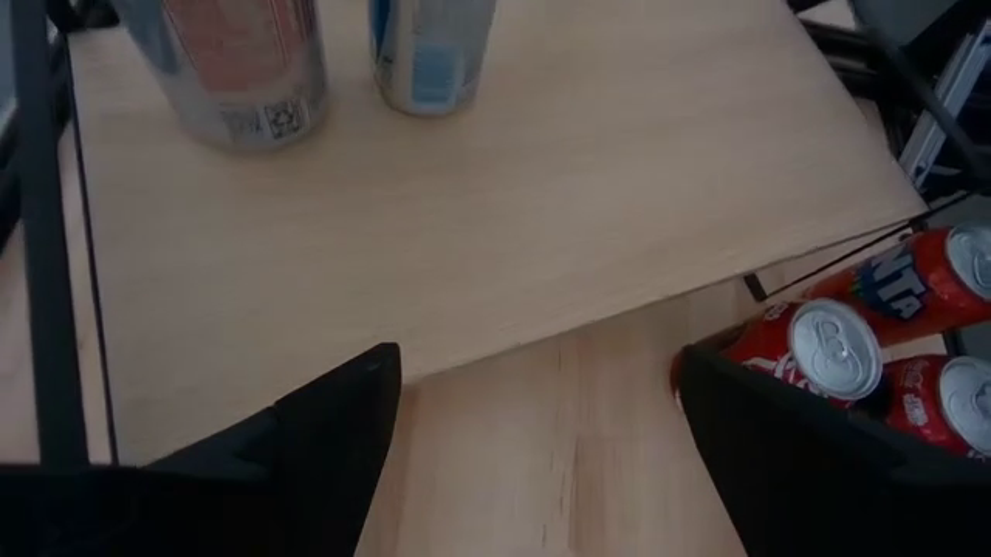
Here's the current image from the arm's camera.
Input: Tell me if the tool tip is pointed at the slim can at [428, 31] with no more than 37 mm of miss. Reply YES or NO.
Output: NO
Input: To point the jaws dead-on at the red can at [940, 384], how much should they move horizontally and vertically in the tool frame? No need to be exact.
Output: right: 230 mm, down: 88 mm
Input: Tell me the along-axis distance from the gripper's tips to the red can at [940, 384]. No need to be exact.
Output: ~140 mm
